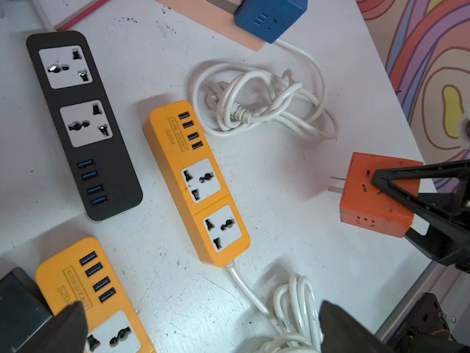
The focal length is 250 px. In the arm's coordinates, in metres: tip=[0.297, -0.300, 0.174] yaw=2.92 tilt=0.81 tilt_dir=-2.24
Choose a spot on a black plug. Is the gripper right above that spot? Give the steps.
Black plug: pixel (0, 318)
Where the gripper would land: (129, 274)
Gap right in the picture ~ -0.092 m
Gap up in the picture ~ -0.020 m
Picture right, in the arm's axes = (cos(yaw), sin(yaw)) = (cos(2.92), sin(2.92)) = (-0.976, 0.220)
Picture up, in the arm's axes = (-sin(yaw), cos(yaw)) = (-0.220, -0.976)
Move = gap right * picture right + gap up * picture up = -0.092 * (-0.976, 0.220) + (-0.020) * (-0.220, -0.976) = (0.094, -0.001) m
New position = tip + move = (0.297, -0.300) + (0.094, -0.001) = (0.391, -0.301) m
Length of the move = sqrt(0.094**2 + (-0.001)**2) = 0.094 m
Lined up (within 0.02 m)? 0.094 >= 0.02, so no
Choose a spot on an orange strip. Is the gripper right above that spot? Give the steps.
Orange strip: pixel (110, 326)
Where the gripper would land: (129, 274)
Gap right in the picture ~ -0.017 m
Gap up in the picture ~ -0.032 m
Picture right, in the arm's axes = (cos(yaw), sin(yaw)) = (cos(2.92), sin(2.92)) = (-0.976, 0.220)
Picture up, in the arm's axes = (-sin(yaw), cos(yaw)) = (-0.220, -0.976)
Move = gap right * picture right + gap up * picture up = -0.017 * (-0.976, 0.220) + (-0.032) * (-0.220, -0.976) = (0.024, 0.027) m
New position = tip + move = (0.297, -0.300) + (0.024, 0.027) = (0.321, -0.273) m
Length of the move = sqrt(0.024**2 + 0.027**2) = 0.036 m
Lined up (within 0.02 m)? 0.036 >= 0.02, so no
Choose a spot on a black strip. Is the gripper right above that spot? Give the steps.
Black strip: pixel (83, 121)
Where the gripper would land: (129, 274)
Gap right in the picture ~ -0.052 m
Gap up in the picture ~ 0.123 m
Picture right, in the arm's axes = (cos(yaw), sin(yaw)) = (cos(2.92), sin(2.92)) = (-0.976, 0.220)
Picture up, in the arm's axes = (-sin(yaw), cos(yaw)) = (-0.220, -0.976)
Move = gap right * picture right + gap up * picture up = -0.052 * (-0.976, 0.220) + 0.123 * (-0.220, -0.976) = (0.024, -0.131) m
New position = tip + move = (0.297, -0.300) + (0.024, -0.131) = (0.321, -0.431) m
Length of the move = sqrt(0.024**2 + (-0.131)**2) = 0.133 m
Lined up (within 0.02 m)? 0.133 >= 0.02, so no
